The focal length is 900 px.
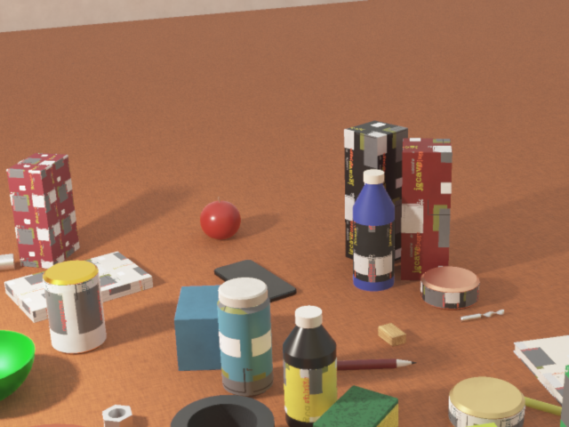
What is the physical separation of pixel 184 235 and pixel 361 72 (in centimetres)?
139.3

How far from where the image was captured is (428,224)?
1.364 meters

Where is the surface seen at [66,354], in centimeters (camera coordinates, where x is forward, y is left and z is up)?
(122.0, 29.6, -19.1)

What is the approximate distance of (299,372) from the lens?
1004mm

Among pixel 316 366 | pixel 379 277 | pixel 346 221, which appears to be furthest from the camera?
pixel 346 221

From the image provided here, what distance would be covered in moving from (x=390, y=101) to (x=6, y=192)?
109.4cm

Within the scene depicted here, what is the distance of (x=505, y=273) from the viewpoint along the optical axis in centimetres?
141.4

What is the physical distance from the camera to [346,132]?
141.4 cm

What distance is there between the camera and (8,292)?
1392 millimetres

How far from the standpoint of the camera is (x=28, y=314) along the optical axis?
4.336ft

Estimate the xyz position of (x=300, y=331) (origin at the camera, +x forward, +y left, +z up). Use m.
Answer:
(1.005, -0.017, -0.132)

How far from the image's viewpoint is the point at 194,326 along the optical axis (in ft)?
3.756

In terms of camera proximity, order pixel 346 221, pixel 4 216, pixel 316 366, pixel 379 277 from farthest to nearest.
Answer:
pixel 4 216 → pixel 346 221 → pixel 379 277 → pixel 316 366

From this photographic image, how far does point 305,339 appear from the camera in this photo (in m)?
1.000

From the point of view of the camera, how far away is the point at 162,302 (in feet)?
4.462

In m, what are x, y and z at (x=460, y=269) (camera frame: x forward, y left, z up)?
(1.348, -0.264, -0.085)

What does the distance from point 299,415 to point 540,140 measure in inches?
49.82

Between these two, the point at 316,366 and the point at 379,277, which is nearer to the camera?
the point at 316,366

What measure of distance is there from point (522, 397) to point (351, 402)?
0.638 ft

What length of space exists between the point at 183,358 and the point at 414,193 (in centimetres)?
43.4

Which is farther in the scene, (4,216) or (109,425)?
(4,216)

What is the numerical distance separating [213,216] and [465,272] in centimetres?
45.1

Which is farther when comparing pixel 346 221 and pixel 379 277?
pixel 346 221
